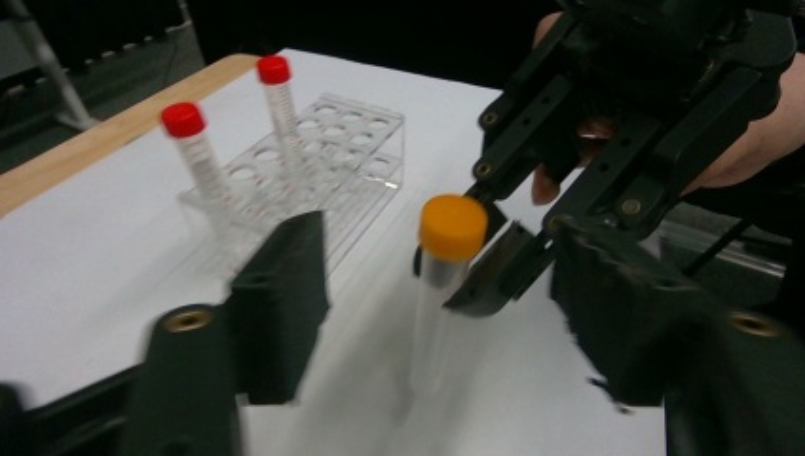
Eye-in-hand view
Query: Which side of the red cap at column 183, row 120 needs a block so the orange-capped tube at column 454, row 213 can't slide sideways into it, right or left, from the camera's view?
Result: Right.
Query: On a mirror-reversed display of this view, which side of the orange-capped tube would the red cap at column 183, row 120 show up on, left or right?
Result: Right.
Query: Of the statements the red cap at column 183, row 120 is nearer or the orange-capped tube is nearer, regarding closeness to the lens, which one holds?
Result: The orange-capped tube is nearer.
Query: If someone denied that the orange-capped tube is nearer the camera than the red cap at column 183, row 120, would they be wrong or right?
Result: Wrong.
